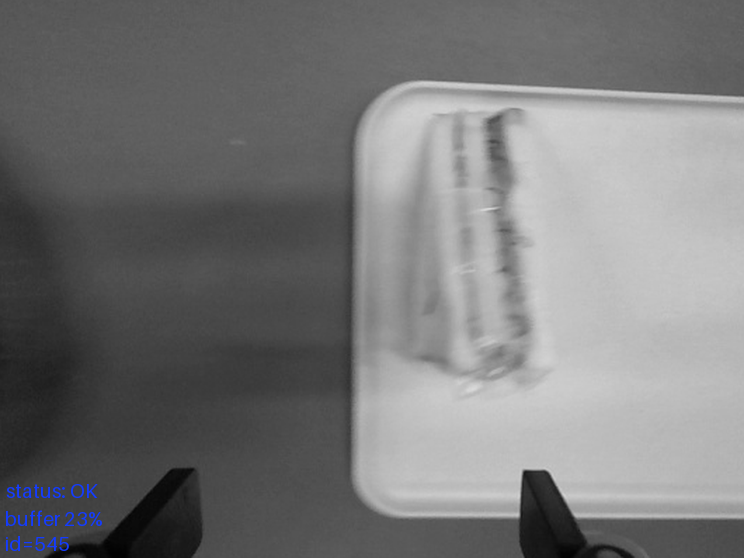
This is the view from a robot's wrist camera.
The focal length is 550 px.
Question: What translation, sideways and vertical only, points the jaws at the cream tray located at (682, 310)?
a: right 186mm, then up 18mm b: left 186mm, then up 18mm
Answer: a

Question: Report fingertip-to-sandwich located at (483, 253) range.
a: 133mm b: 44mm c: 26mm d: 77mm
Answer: a

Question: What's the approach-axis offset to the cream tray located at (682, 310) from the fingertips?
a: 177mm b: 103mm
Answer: a

